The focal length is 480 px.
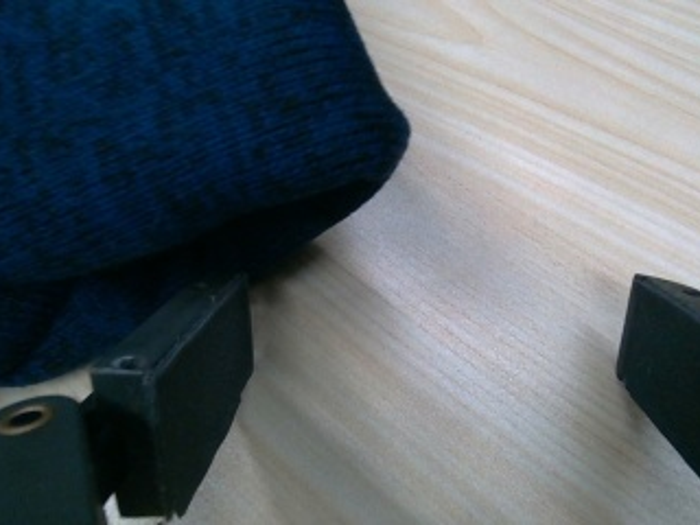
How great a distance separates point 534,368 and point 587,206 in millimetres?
48

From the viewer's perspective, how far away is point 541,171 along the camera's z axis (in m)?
0.127

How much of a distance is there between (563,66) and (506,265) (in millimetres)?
77

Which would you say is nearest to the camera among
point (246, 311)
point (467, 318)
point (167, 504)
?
point (167, 504)

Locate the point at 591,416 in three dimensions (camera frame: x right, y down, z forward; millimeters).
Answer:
(51, 32, 96)

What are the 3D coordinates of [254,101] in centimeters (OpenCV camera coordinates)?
(-1.7, -2.9, 8.6)

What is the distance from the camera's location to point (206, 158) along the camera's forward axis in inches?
3.40

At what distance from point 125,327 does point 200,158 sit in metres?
0.038

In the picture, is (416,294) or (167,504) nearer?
(167,504)

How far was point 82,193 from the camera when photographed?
0.090 metres

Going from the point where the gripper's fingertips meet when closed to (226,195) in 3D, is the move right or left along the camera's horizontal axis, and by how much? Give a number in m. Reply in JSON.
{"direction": "left", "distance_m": 0.041}

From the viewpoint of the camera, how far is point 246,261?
0.100 m

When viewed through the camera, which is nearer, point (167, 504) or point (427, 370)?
point (167, 504)

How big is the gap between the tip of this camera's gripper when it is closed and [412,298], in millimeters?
4

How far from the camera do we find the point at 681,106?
0.135 meters

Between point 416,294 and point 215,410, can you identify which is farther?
point 416,294

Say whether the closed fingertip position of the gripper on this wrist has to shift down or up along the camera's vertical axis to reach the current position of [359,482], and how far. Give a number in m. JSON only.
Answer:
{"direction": "down", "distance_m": 0.037}

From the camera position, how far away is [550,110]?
0.450 ft

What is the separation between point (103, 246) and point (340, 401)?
0.184ft

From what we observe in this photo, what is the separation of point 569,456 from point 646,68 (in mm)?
124

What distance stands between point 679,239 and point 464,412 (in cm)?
7.2

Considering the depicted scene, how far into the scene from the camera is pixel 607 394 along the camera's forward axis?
97mm

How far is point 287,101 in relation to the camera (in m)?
0.086

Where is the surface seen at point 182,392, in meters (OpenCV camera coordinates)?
(-0.022, 0.018, 0.066)

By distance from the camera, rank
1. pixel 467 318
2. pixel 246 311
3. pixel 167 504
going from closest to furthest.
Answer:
1. pixel 167 504
2. pixel 246 311
3. pixel 467 318

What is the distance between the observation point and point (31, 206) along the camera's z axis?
0.296 ft

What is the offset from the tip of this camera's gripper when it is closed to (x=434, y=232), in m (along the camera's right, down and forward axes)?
(0.003, -0.014, 0.008)
